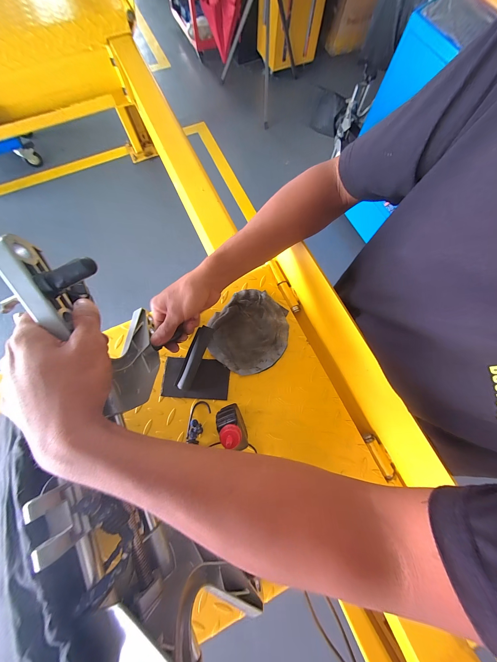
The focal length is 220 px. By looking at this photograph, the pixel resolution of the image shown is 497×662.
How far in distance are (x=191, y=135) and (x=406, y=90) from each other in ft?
5.12

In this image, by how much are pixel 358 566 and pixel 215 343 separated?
0.32 meters

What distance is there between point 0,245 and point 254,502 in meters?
0.29

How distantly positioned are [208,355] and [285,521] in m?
0.28

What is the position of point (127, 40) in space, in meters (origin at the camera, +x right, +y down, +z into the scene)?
(-0.396, -0.951, 0.717)

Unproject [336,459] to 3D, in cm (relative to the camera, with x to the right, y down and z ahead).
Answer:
(14.6, 21.3, 36.3)

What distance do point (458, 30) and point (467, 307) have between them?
1.43m

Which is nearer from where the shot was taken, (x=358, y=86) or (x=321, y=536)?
(x=321, y=536)

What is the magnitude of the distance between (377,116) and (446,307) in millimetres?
1491

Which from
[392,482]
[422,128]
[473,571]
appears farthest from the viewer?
[392,482]

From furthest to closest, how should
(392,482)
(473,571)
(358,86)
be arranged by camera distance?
(358,86) → (392,482) → (473,571)

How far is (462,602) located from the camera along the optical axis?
0.412 ft

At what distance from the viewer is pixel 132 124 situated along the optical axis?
1.64 m

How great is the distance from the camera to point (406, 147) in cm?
22.8

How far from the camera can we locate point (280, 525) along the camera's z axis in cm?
15.2

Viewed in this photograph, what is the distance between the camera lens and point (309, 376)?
0.40 m

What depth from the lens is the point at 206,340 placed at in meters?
0.40

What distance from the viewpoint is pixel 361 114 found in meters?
1.24

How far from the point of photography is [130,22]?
68.2 cm

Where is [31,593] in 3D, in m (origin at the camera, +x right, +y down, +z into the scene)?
(-0.165, 0.199, 0.166)

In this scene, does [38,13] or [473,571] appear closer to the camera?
[473,571]

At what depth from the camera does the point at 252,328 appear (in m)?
0.41

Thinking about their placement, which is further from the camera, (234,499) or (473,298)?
(473,298)
